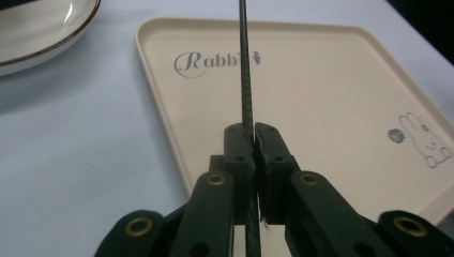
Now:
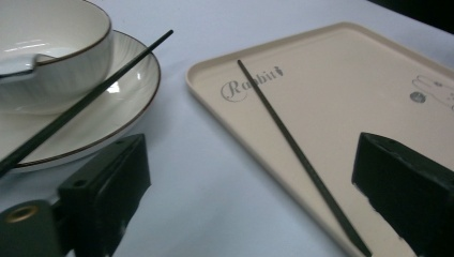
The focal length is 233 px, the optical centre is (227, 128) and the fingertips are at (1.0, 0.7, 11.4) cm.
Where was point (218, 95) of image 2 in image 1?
[169, 64]
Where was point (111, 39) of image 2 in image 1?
out of view
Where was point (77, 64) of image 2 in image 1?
out of view
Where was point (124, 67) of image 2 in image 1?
out of view
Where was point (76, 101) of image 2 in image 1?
out of view
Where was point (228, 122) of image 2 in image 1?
[161, 98]
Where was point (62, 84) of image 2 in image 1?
out of view
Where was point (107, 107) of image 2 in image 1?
[19, 33]
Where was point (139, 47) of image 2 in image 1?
out of view
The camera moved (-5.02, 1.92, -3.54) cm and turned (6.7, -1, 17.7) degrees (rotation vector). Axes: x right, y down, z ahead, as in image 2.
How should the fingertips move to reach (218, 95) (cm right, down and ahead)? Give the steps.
In image 1: (169, 64)
Lens distortion: small
Without the rotation = (169, 64) rotated by (-6.7, 1, -17.7) degrees = (162, 112)
Disparity in x = 162 - 218 = -56 px
Pixels from centre = 162 - 227 = -65 px
Depth = (focal length * move right - pixels from centre * move ahead) / disparity = (233 * (-5.02) - (-65) * (-3.54)) / (-56) = (-1169.66 - 230.1) / (-56) = -1399.76 / (-56) = 25.0 cm
Right of the camera = (x - centre x) * depth / focal length = (218 - 227) * 25.0 / 233 = -1.0 cm
Down from the camera = (y - centre y) * depth / focal length = (95 - 128) * 25.0 / 233 = -3.5 cm
From the fingertips = (right, down, depth) - fingertips = (-1.0, -3.5, 25.0) - (1.0, 0.7, 11.4) = (-2.0, -4.2, 13.6) cm
Between the fingers? no
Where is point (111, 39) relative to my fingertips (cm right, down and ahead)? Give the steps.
In image 1: out of view, so can't triangulate
Depth by eye ~ 18.1 cm
Right of the camera = (x - centre x) * depth / focal length = (111 - 227) * 18.1 / 233 = -9.0 cm
Down from the camera = (y - centre y) * depth / focal length = (39 - 128) * 18.1 / 233 = -6.9 cm
From the fingertips = (right, down, depth) - fingertips = (-9.0, -6.9, 18.1) - (1.0, 0.7, 11.4) = (-10.0, -7.6, 6.7) cm
Between the fingers? no
